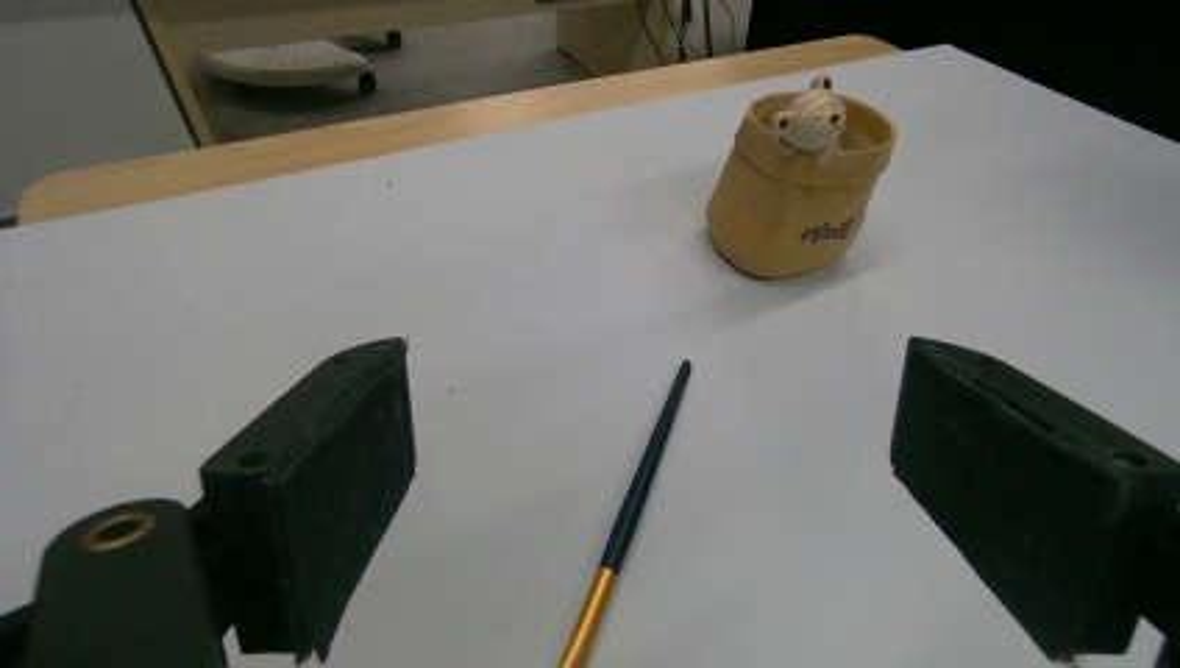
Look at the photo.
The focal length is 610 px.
To grasp the cup, the gripper must open about 7.3 centimeters.
Checking the cup against the brush, the one with less depth is the brush.
The vector from the cup at (800,182) to the brush at (633,505) has a length of 17.3 centimeters.
